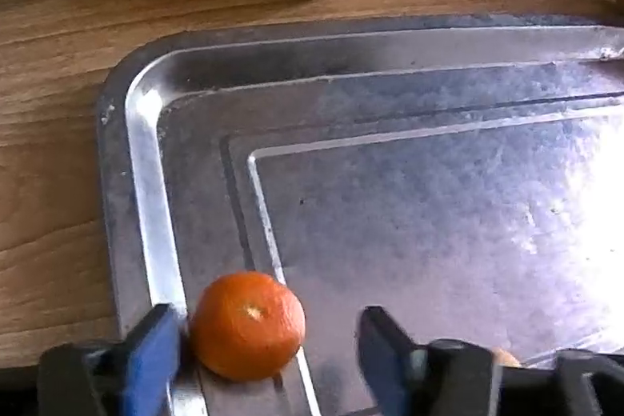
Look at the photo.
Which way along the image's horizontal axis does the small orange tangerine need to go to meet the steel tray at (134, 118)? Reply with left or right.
Left.
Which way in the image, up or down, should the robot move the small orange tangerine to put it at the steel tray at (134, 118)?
Up.
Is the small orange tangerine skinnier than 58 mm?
Yes.
